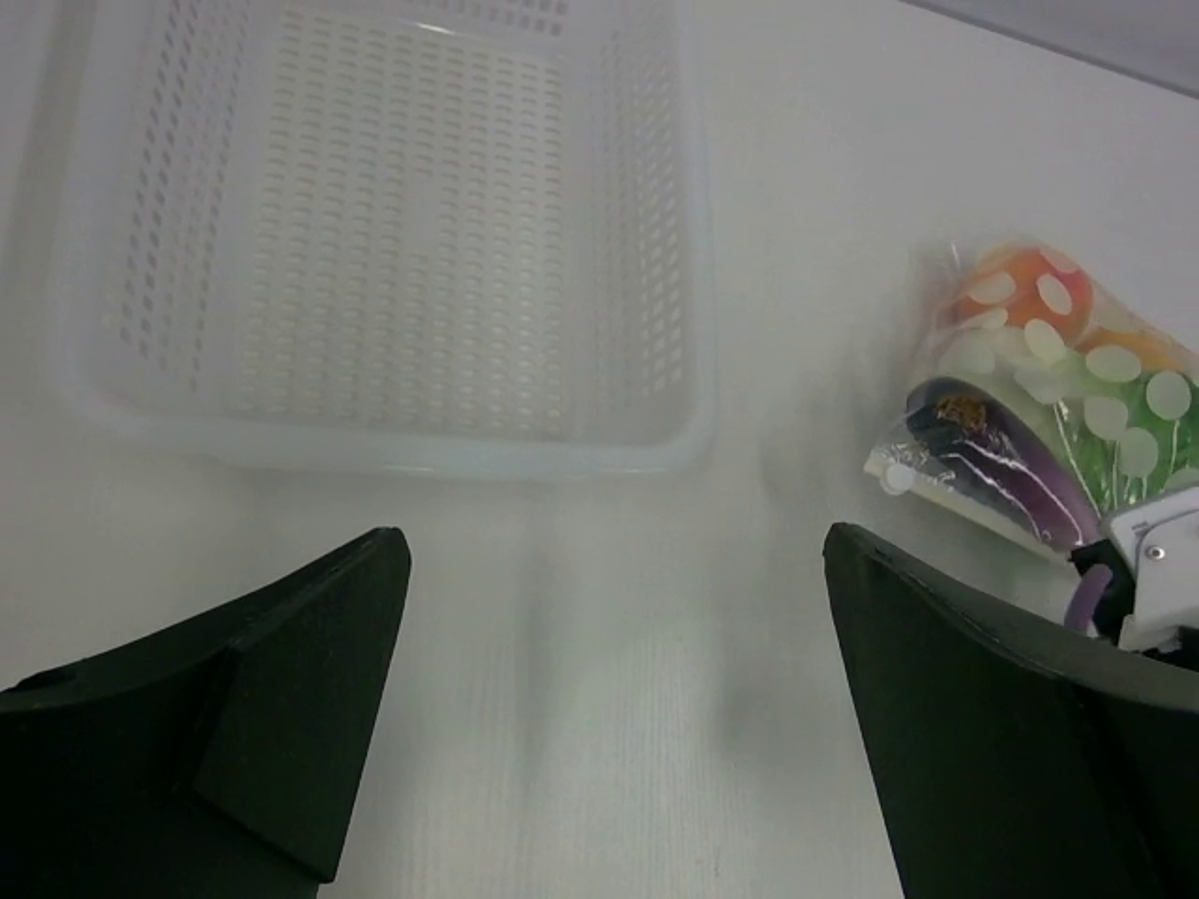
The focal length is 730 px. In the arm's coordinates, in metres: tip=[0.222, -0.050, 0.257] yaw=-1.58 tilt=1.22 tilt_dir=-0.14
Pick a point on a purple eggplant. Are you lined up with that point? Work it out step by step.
Purple eggplant: at (997, 463)
Spot straight below the gripper: (465, 636)
Error right in the picture: about 0.279 m
Error up in the picture: about 0.095 m
Picture right, in the arm's axes = (cos(yaw), sin(yaw)) = (cos(-1.58), sin(-1.58)) = (-0.009, -1.000)
Picture up, in the arm's axes = (-sin(yaw), cos(yaw)) = (1.000, -0.009)
Move = error right * picture right + error up * picture up = 0.279 * (-0.009, -1.000) + 0.095 * (1.000, -0.009) = (0.092, -0.280) m
Goal = tip + move = (0.222, -0.050) + (0.092, -0.280) = (0.314, -0.330) m
Length of the move = sqrt(0.092^2 + (-0.280)^2) = 0.295 m
Lined up (within 0.02 m)? 0.295 >= 0.02, so no
